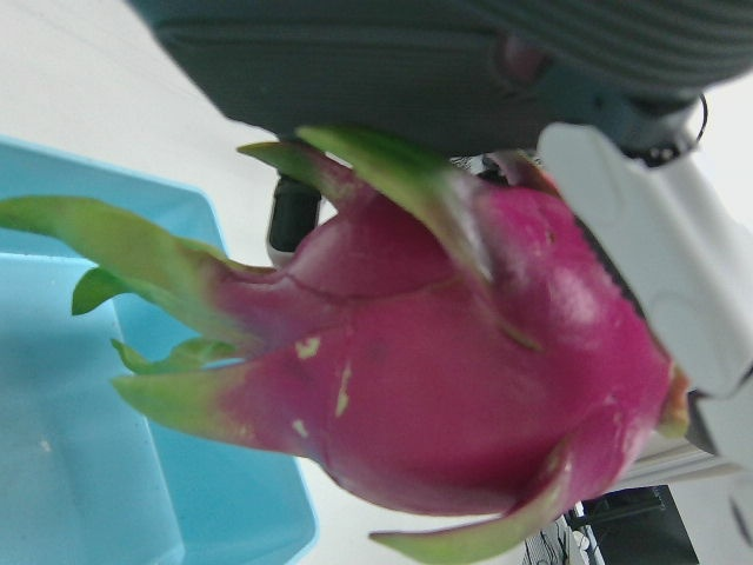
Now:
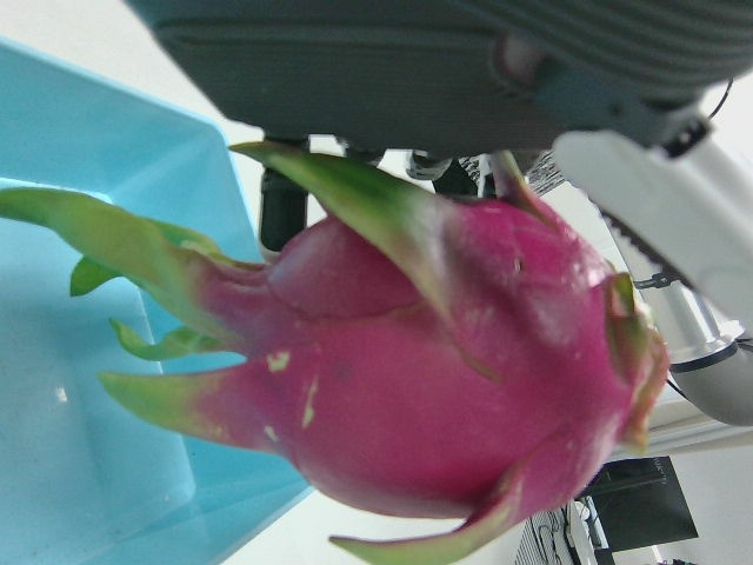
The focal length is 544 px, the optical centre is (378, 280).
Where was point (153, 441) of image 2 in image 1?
[142, 508]
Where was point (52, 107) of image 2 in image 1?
[41, 188]
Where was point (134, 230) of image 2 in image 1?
moved
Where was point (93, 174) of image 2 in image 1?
hidden
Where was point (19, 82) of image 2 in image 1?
[8, 170]
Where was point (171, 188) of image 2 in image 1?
hidden
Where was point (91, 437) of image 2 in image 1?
[79, 509]
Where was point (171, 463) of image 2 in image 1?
[160, 529]
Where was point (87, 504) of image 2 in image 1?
out of view
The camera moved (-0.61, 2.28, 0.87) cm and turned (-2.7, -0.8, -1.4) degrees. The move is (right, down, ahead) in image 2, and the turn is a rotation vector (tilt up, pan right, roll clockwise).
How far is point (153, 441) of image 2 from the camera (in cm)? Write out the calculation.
In image 1: (142, 508)
Lens distortion: small
Corrected for the turn = (142, 508) rotated by (2.7, 0.8, 1.4) degrees = (150, 472)
Shift in y = 472 - 441 = 31 px
Pixels from centre = 472 - 280 = 192 px
Depth = (focal length * move down - pixels from centre * move ahead) / shift = (544 * 2.28 - 192 * 0.87) / 31 = (1240.32 - 167.04) / 31 = 1073.28 / 31 = 34.6 cm
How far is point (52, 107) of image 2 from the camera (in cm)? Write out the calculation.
In image 1: (41, 188)
Lens distortion: small
Corrected for the turn = (41, 188) rotated by (2.7, 0.8, 1.4) degrees = (51, 154)
Shift in y = 154 - 107 = 47 px
Pixels from centre = 154 - 280 = -126 px
Depth = (focal length * move down - pixels from centre * move ahead) / shift = (544 * 2.28 - (-126) * 0.87) / 47 = (1240.32 - (-109.62)) / 47 = 1349.94 / 47 = 28.7 cm
